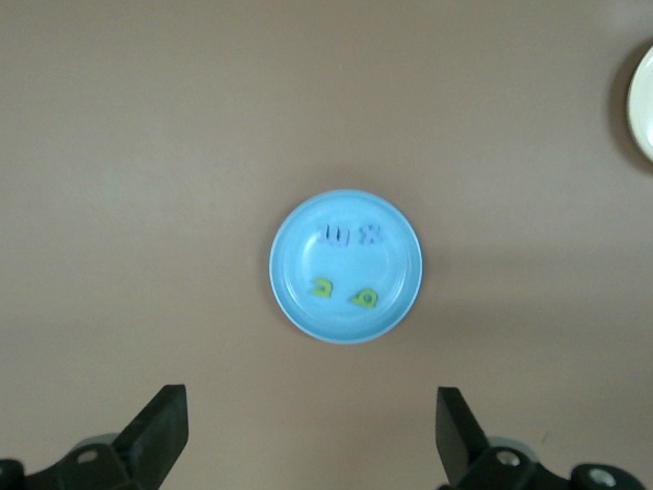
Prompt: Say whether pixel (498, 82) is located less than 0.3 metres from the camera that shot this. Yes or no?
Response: no

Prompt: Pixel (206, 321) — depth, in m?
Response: ~0.576 metres

